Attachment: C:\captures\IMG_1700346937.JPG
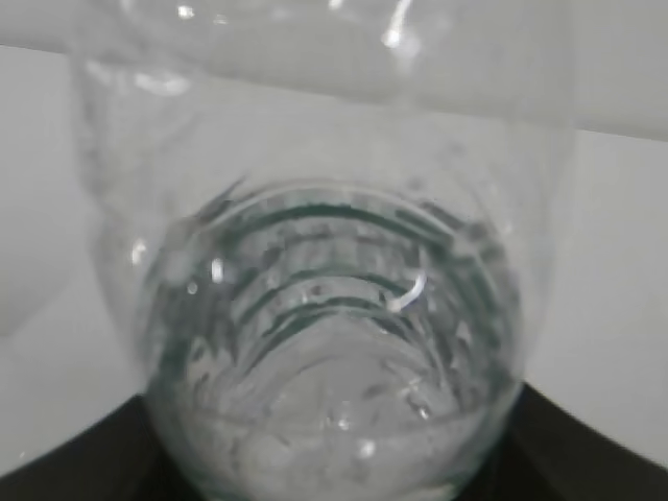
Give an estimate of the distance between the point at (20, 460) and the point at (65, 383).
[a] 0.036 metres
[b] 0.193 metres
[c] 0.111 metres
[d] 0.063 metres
a
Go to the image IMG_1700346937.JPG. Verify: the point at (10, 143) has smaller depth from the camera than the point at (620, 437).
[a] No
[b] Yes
a
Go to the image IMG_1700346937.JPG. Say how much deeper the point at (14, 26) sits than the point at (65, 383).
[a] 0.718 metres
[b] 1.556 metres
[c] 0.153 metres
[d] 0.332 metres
d
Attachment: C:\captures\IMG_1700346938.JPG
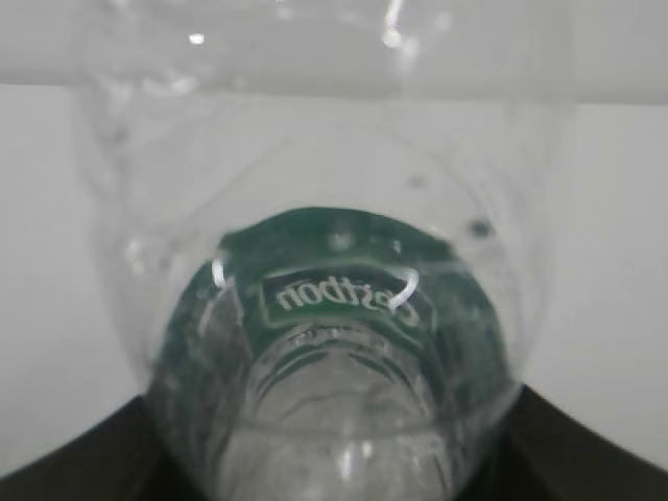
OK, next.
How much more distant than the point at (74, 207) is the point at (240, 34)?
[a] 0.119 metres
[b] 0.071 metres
a
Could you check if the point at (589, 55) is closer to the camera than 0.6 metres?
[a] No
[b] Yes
b
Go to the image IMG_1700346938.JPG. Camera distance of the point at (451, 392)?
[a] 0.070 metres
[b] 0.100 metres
b
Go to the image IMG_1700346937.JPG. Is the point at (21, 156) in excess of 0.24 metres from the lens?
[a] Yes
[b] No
a
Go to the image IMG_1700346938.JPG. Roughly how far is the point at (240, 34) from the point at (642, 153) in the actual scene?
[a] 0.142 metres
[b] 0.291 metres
b
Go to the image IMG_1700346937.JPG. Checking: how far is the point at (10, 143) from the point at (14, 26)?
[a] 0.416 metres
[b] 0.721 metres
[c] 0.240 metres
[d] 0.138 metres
c
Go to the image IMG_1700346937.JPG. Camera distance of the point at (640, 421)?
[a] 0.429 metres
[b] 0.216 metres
b
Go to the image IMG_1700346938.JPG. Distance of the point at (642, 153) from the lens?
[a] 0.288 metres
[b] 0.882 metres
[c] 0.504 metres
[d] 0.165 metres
a
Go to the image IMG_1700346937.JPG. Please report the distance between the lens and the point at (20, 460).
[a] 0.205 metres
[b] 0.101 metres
a
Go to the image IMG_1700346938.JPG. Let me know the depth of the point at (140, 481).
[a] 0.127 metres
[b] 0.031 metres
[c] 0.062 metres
c
